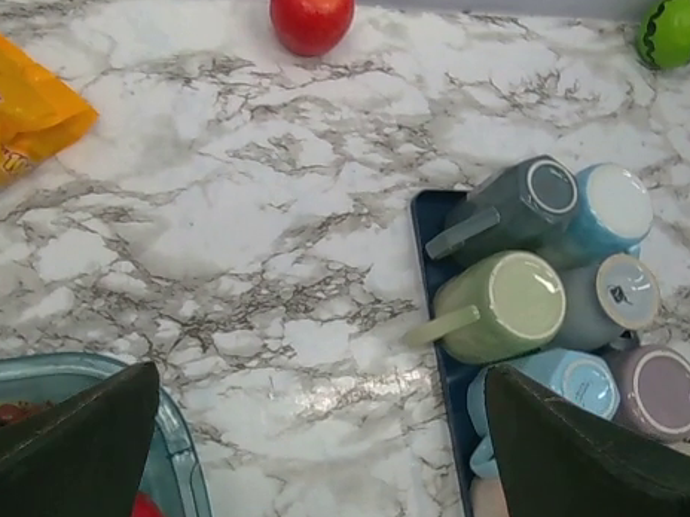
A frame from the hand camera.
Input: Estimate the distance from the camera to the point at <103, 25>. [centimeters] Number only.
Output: 53.6
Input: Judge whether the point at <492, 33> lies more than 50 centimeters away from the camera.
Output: yes
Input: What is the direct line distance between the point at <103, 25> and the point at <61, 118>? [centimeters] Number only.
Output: 13.1
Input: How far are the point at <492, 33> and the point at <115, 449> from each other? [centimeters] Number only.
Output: 66.4
